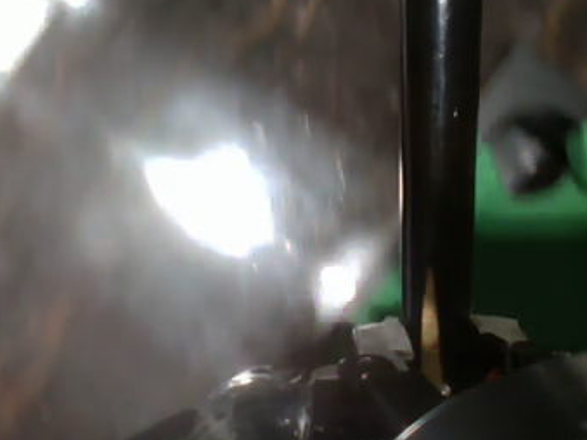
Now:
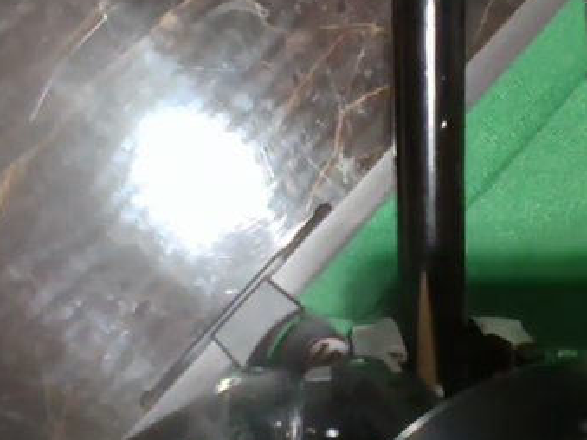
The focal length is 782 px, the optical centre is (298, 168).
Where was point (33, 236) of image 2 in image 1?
[85, 367]
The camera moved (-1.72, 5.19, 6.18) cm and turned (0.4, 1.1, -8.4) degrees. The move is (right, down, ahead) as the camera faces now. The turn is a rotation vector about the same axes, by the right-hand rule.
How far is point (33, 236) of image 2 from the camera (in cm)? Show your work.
Same point in image 1: (85, 367)
Lens distortion: small
With the camera's turn undone = (85, 367) rotated by (-0.4, -1.1, 8.4) degrees = (41, 339)
Disparity in y = 339 - 236 = 103 px
Pixels from centre = 339 - 168 = 171 px
Depth = (focal length × move down - pixels from centre × move ahead) / disparity = (782 × 5.19 - 171 × 6.18) / 103 = (4058.58 - 1056.78) / 103 = 3001.8 / 103 = 29.1 cm
